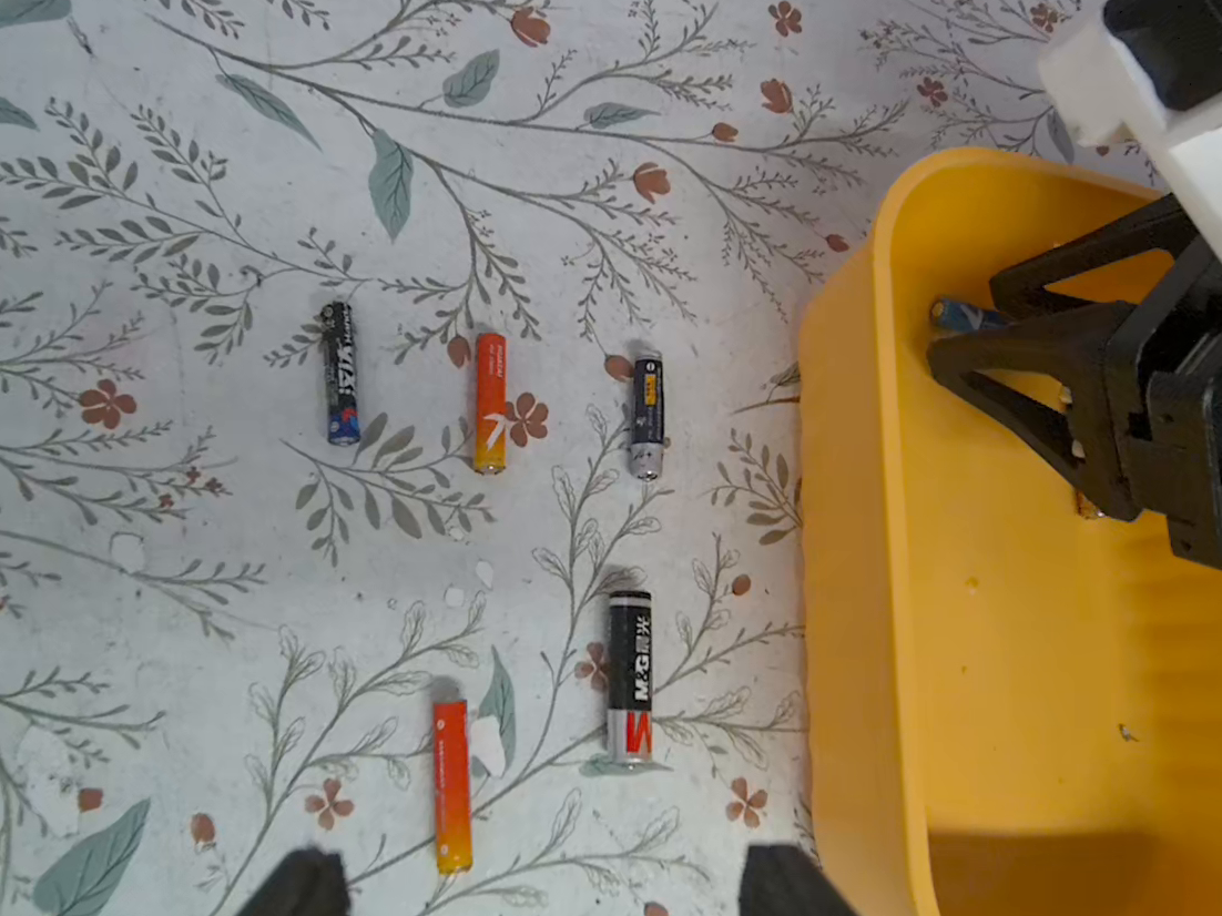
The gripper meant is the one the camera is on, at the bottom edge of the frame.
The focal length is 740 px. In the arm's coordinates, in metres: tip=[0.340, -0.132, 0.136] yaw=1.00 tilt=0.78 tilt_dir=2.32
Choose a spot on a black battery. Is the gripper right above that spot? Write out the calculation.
Black battery: at (632, 602)
Where the gripper would land: (462, 779)
Offset right in the image ≈ 0.051 m
Offset up in the image ≈ 0.047 m
Image right, in the arm's axes = (cos(yaw), sin(yaw)) = (cos(1.00), sin(1.00)) = (0.540, 0.841)
Image up, in the arm's axes = (-sin(yaw), cos(yaw)) = (-0.841, 0.540)
Move = offset right × image right + offset up × image up = 0.051 × (0.540, 0.841) + 0.047 × (-0.841, 0.540) = (-0.012, 0.068) m
New position = tip + move = (0.340, -0.132) + (-0.012, 0.068) = (0.328, -0.064) m
Distance to move = √((-0.012)² + 0.068²) = 0.069 m
Lined up (within 0.02 m)? 0.069 ≥ 0.02, so no
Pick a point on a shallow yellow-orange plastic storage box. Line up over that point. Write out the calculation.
Shallow yellow-orange plastic storage box: at (1113, 820)
Where the gripper would land: (462, 779)
Offset right in the image ≈ 0.228 m
Offset up in the image ≈ -0.020 m
Image right, in the arm's axes = (cos(yaw), sin(yaw)) = (cos(1.00), sin(1.00)) = (0.540, 0.841)
Image up, in the arm's axes = (-sin(yaw), cos(yaw)) = (-0.841, 0.540)
Move = offset right × image right + offset up × image up = 0.228 × (0.540, 0.841) + (-0.020) × (-0.841, 0.540) = (0.140, 0.181) m
New position = tip + move = (0.340, -0.132) + (0.140, 0.181) = (0.480, 0.049) m
Distance to move = √(0.140² + 0.181²) = 0.229 m
Lined up already (within 0.02 m)? 0.229 ≥ 0.02, so no
